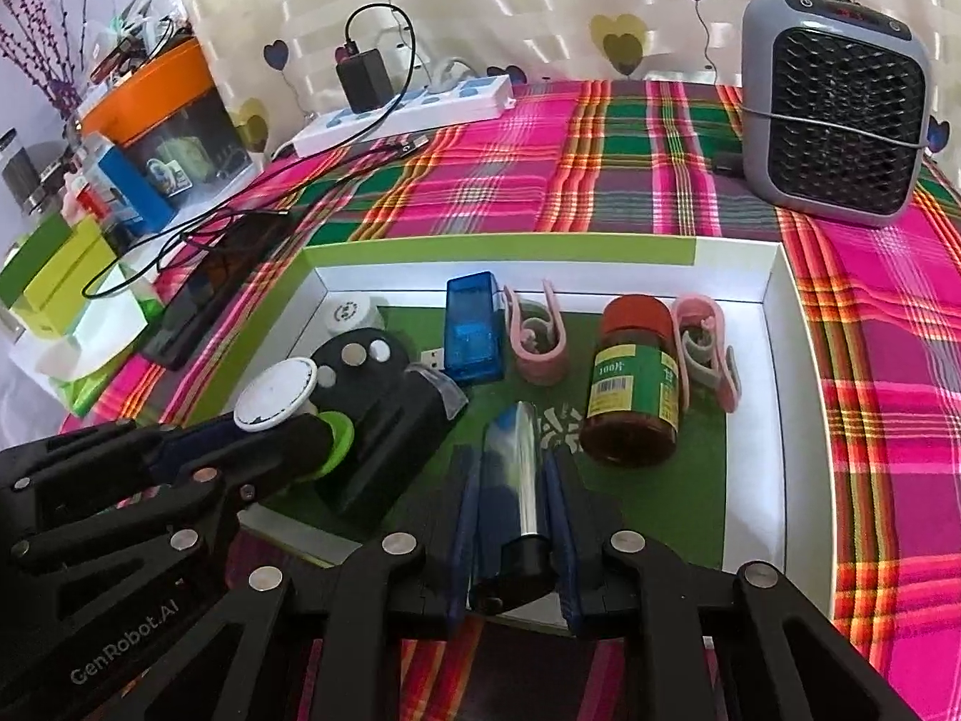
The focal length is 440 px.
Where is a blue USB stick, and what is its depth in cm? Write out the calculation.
Pixel: (471, 326)
Edge pixels: (444, 328), (504, 328)
Size in pixels = 504 - 444 = 60 px
True size: about 2.5 cm
Depth = focal length * true size / size in pixels = 440 * 2.5 / 60 = 18.3 cm
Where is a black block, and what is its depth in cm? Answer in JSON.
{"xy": [396, 434], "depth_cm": 14.9}
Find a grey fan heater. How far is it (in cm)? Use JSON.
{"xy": [835, 105], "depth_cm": 15.2}
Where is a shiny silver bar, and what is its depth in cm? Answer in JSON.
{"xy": [514, 476], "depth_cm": 11.1}
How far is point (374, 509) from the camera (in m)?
0.142
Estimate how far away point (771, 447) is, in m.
0.135
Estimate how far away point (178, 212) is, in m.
0.479
